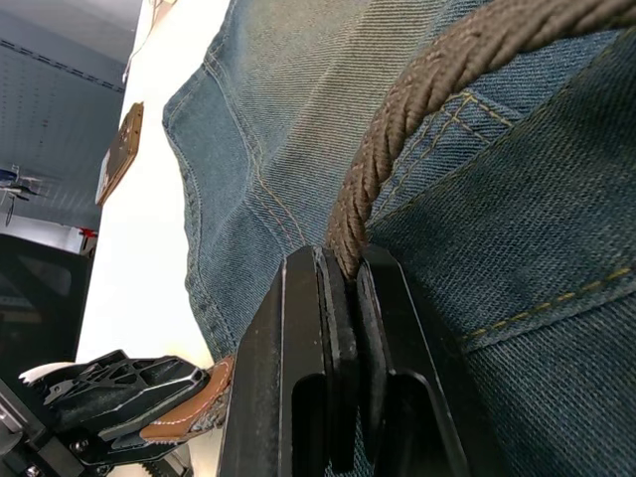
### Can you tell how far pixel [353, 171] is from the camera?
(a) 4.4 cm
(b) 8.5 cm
b

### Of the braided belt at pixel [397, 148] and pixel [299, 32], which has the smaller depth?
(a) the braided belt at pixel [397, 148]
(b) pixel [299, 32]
a

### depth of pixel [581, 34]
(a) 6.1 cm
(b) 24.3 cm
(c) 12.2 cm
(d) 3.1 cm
a

